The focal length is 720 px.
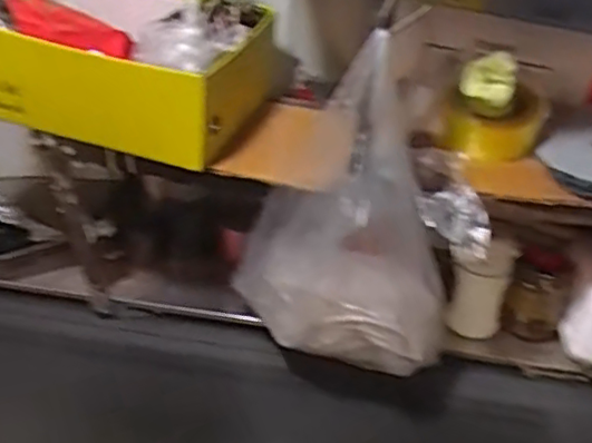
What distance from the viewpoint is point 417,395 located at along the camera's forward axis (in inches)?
37.08

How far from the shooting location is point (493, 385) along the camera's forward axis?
3.152 feet

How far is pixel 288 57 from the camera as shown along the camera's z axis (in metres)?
1.072

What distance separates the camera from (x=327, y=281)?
0.828 metres

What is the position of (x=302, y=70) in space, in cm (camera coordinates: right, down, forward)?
(1.0, -22.7, 108.3)

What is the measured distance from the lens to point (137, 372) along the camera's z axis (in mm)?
934

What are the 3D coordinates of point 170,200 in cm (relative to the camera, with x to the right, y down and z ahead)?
(-18.8, -3.1, 108.2)

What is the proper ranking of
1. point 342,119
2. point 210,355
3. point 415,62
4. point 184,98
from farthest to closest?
point 415,62 > point 210,355 > point 184,98 > point 342,119

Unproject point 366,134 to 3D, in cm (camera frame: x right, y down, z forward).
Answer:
(7.5, -9.3, 76.5)

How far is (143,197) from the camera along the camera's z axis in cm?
107.9

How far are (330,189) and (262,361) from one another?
0.269 meters

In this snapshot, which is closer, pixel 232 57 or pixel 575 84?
pixel 232 57

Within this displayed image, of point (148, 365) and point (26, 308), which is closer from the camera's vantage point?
point (148, 365)

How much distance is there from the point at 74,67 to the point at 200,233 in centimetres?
34.6

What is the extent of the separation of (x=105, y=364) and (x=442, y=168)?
0.497 metres

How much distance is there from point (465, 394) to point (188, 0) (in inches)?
25.02

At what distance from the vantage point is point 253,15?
0.926 metres

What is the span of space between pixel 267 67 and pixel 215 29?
3.35 inches

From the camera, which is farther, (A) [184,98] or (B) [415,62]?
(B) [415,62]

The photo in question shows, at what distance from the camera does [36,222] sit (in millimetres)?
1155

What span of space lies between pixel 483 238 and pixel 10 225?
2.428ft

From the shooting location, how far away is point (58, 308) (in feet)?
3.410

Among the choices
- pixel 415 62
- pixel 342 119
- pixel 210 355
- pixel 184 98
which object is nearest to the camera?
pixel 342 119
